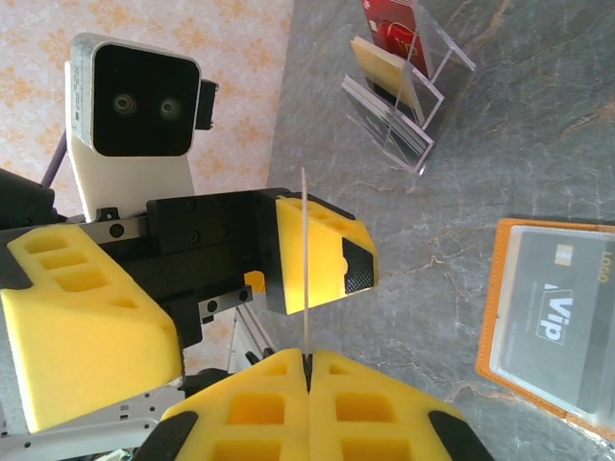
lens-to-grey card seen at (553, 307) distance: 20.4 cm
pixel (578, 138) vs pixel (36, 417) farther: pixel (578, 138)
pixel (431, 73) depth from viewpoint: 26.8 cm
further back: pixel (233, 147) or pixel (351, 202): pixel (233, 147)
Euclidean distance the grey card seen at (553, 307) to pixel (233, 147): 61.9 cm
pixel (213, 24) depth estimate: 65.8 cm
